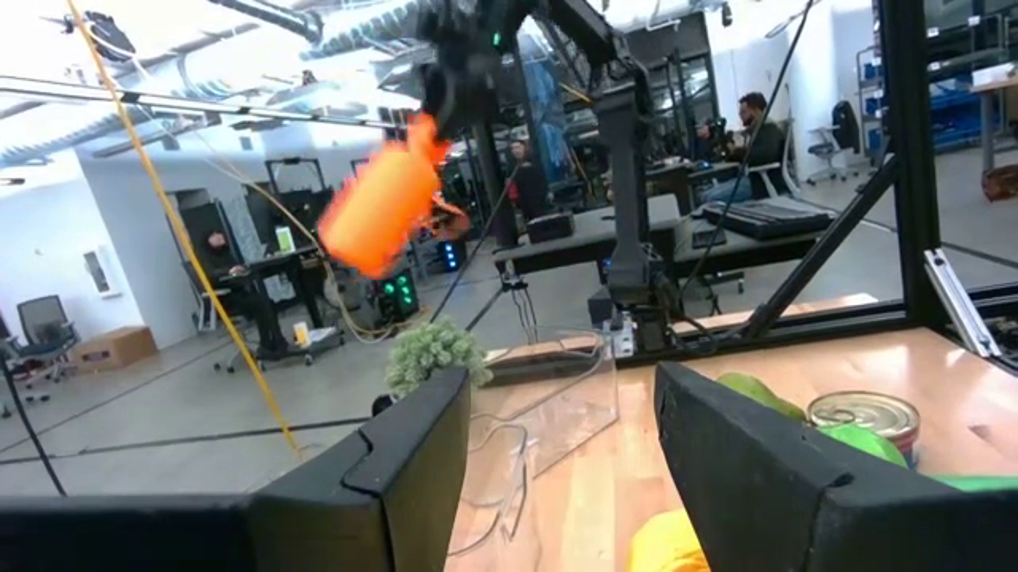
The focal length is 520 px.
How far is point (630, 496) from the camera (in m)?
0.487
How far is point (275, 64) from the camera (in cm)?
475.1
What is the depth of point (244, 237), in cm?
435.1
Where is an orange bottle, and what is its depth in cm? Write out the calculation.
Pixel: (373, 215)
Edges: (343, 261), (436, 128)
Apparent size = sqrt((436 - 343)^2 + (261 - 128)^2) = 162 px
Actual size: about 17.4 cm
Depth = focal length * actual size / apparent size = 520 * 17.4 / 162 = 55.9 cm
